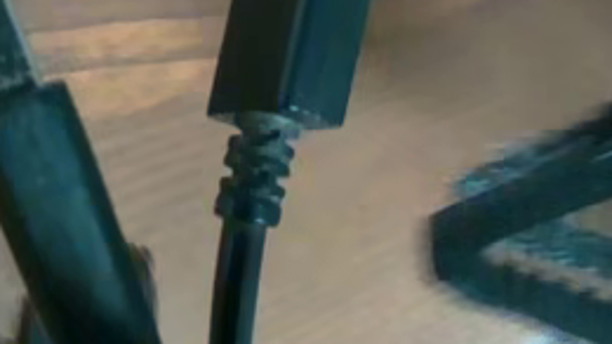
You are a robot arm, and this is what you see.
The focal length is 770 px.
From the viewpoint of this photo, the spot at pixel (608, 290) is 152 mm away.
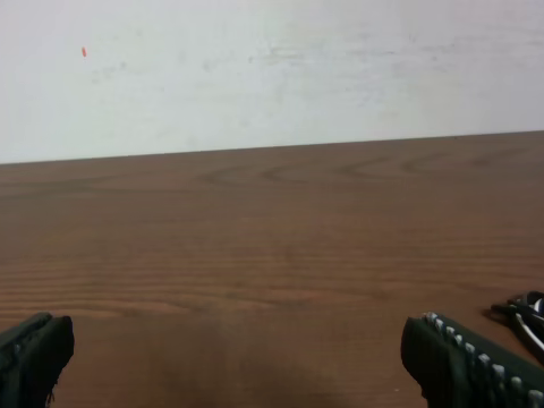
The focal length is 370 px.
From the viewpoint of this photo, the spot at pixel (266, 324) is 306 mm away.
